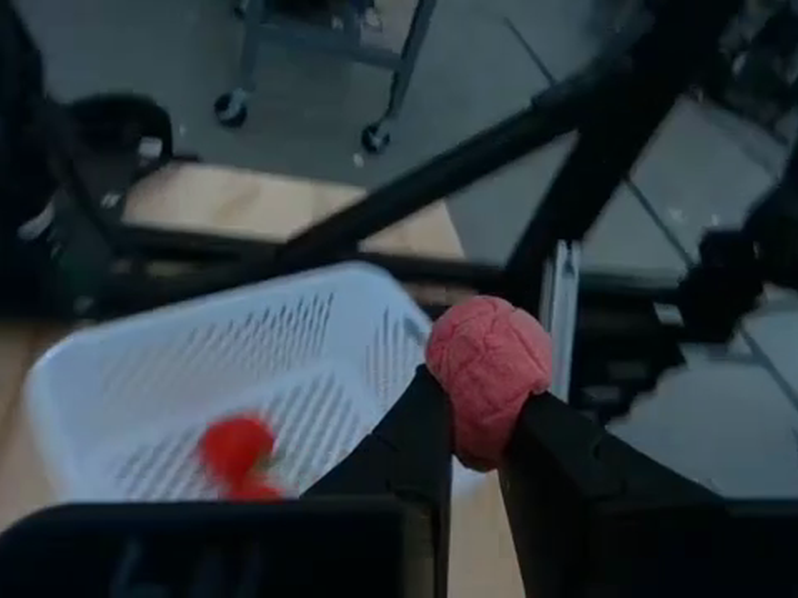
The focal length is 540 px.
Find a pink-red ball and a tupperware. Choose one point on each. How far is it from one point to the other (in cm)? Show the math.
Pink-red ball: at (487, 356), depth ≈ 8.8 cm
Tupperware: at (137, 386), depth ≈ 28.2 cm
Difference in the image plane ≈ 16.5 cm
Depth difference = 28.2 - 8.8 = 19.4 cm
Distance = sqrt(difference in the image plane^2 + depth difference^2) = sqrt(16.5^2 + 19.4^2) = 25.5 cm
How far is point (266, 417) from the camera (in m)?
0.352
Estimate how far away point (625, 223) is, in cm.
220.7
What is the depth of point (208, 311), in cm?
29.4
